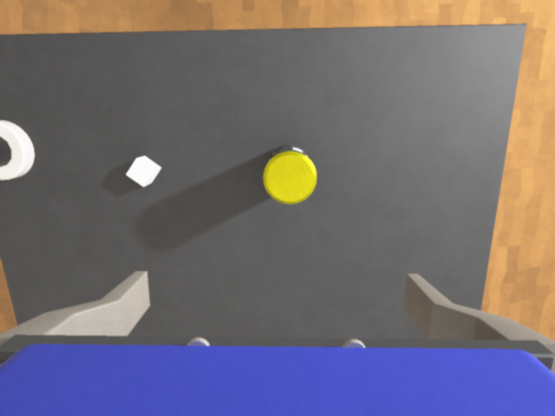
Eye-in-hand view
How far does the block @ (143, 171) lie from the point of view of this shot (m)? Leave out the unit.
0.498
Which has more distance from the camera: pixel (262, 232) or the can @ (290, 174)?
pixel (262, 232)
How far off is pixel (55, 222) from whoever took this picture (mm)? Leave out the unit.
552
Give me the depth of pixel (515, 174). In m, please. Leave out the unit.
1.271
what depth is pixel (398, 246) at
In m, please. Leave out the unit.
0.557
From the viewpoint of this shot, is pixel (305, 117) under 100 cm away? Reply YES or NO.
YES
